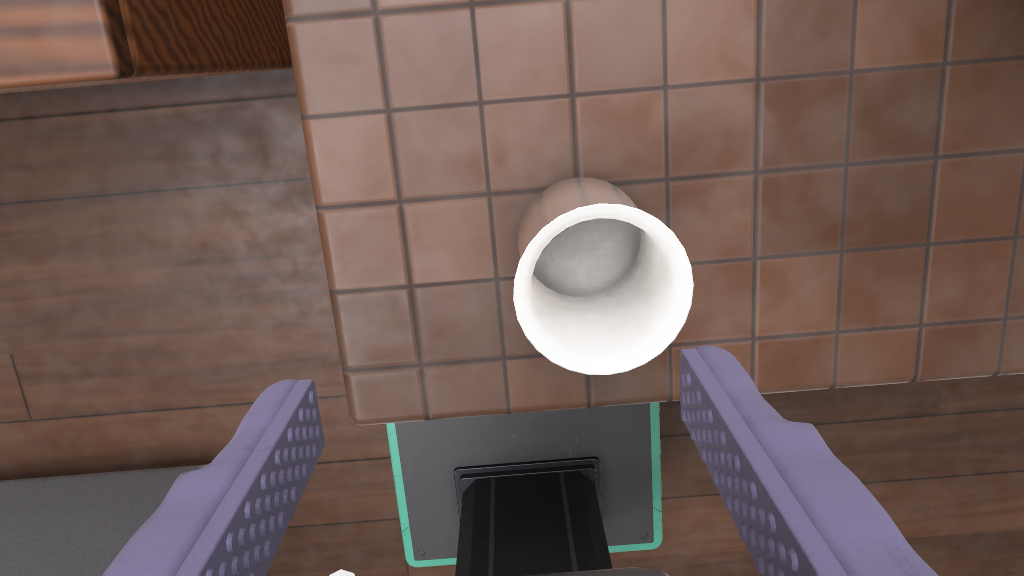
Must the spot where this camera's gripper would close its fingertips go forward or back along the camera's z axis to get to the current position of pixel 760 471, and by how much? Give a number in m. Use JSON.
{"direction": "back", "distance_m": 0.052}

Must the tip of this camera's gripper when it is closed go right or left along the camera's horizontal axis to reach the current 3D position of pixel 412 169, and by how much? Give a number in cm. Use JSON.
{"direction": "left", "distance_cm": 5.2}

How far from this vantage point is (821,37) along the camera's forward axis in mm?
392

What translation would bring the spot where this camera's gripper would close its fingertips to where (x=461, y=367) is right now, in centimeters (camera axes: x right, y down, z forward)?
(-2.8, 2.3, 28.0)

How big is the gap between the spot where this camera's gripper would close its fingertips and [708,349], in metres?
0.05

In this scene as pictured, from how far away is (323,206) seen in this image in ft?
1.37

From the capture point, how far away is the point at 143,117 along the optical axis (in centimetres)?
116.8

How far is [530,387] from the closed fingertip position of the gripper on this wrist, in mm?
287

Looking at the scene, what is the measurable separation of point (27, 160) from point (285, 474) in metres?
1.30

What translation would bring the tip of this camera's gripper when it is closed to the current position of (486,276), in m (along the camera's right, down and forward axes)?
(-0.012, -0.031, 0.263)

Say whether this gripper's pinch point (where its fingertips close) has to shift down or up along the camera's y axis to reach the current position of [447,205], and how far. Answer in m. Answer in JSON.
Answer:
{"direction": "up", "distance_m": 0.071}

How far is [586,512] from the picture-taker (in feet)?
3.19

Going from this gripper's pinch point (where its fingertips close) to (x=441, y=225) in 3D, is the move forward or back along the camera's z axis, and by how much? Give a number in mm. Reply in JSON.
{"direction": "forward", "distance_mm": 253}

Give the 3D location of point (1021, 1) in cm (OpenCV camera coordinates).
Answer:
(26.7, -15.0, 38.8)

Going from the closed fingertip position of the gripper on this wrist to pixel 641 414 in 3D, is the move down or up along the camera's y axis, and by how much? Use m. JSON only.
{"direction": "down", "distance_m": 0.158}

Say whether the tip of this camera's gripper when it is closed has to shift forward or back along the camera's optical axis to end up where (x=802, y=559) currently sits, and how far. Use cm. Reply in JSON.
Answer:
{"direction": "back", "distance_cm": 7.0}

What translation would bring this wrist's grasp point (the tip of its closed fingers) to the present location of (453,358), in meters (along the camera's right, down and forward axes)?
(-0.032, 0.018, 0.278)

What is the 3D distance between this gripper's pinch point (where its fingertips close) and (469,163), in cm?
26.1

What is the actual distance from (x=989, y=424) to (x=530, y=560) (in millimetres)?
968

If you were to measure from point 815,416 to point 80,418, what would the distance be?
132.2 cm
